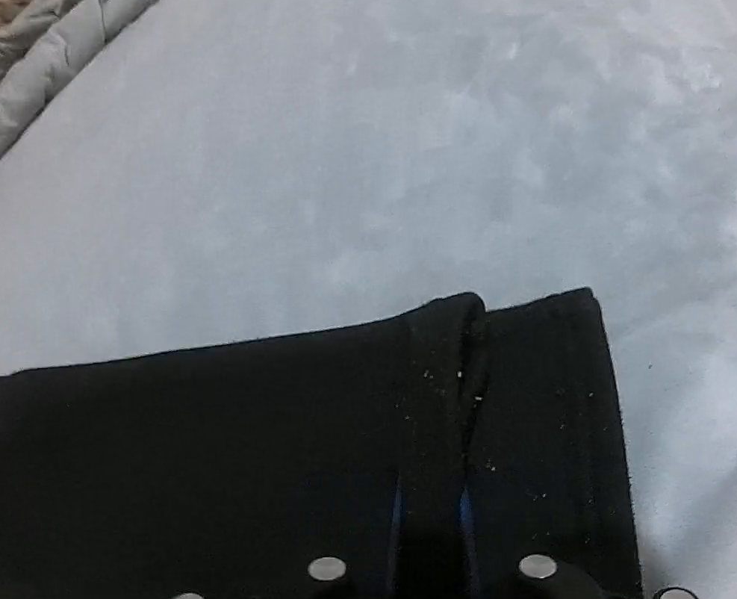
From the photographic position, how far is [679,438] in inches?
4.24

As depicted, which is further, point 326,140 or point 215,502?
point 326,140

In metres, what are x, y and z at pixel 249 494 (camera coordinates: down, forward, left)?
(0.065, 0.142, 0.043)

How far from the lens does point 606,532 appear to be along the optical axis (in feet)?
0.32

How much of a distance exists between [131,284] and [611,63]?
0.29m

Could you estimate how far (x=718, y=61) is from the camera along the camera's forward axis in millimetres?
178

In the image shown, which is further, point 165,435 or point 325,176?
point 325,176

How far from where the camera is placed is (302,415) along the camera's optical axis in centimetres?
15.1

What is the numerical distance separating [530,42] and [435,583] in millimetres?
273

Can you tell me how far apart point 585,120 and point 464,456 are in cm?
16.0

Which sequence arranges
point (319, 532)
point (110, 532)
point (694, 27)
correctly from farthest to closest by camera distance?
point (694, 27)
point (110, 532)
point (319, 532)

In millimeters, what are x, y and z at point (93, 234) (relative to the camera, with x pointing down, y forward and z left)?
(-53, 288, 201)

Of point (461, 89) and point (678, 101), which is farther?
point (461, 89)

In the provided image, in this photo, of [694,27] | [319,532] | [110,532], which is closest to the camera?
[319,532]

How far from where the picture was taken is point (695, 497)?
97mm

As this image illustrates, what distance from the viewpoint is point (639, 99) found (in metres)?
0.18

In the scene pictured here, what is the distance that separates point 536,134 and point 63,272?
1.037 feet

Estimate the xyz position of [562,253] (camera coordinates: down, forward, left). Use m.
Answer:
(-0.018, 0.154, -0.069)

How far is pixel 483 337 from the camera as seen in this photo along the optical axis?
143 millimetres

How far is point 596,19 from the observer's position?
0.22 m

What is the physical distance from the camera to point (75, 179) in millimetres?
371

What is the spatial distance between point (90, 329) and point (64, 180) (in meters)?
0.26

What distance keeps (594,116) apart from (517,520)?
0.18 m
